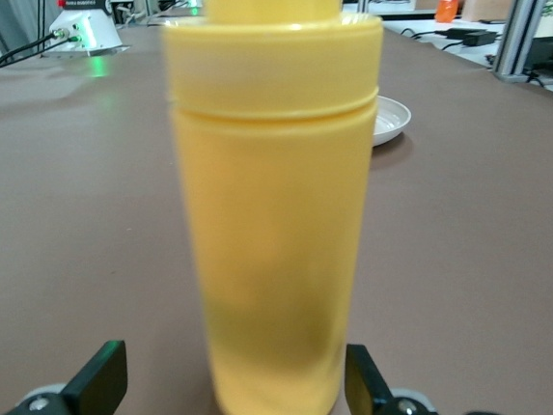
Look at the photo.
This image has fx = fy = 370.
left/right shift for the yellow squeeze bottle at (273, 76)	12mm to the right.
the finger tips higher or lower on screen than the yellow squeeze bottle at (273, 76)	Lower.
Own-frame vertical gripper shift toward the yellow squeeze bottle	Up.
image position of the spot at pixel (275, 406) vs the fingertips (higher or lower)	Lower.
